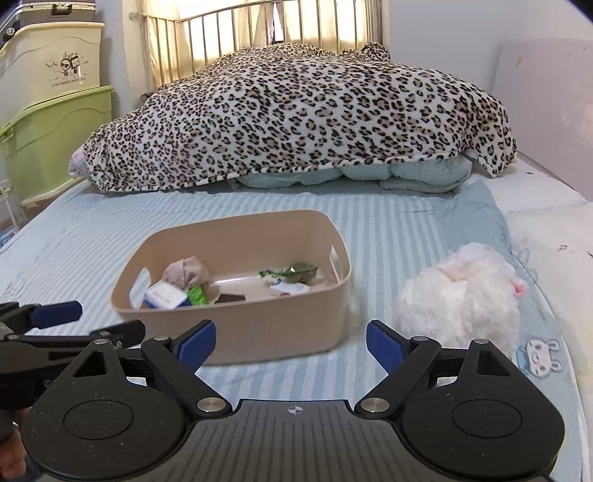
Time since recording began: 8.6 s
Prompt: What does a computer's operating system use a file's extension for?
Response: It uses the extension to help decide what type of file it is and which program should open it.

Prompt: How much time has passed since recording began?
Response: 8.6 seconds have passed since recording began.

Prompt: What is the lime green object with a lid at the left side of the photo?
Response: It is a storage bin.

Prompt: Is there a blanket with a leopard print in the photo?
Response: Yes, there is.

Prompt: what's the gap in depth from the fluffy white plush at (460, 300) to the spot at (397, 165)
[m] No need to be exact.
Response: 0.40

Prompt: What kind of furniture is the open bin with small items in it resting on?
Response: It is resting on a bed with a light blue striped sheet.

